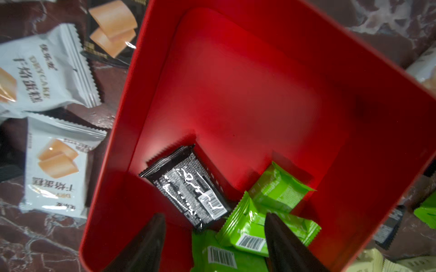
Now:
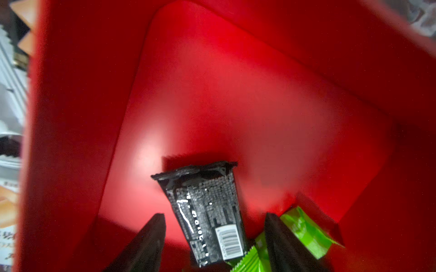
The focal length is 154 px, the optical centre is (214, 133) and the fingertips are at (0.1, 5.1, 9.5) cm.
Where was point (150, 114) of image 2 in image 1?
[166, 104]
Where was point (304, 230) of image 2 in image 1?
[279, 178]
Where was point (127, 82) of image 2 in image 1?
[156, 76]
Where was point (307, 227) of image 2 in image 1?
[281, 176]
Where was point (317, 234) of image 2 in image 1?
[293, 183]
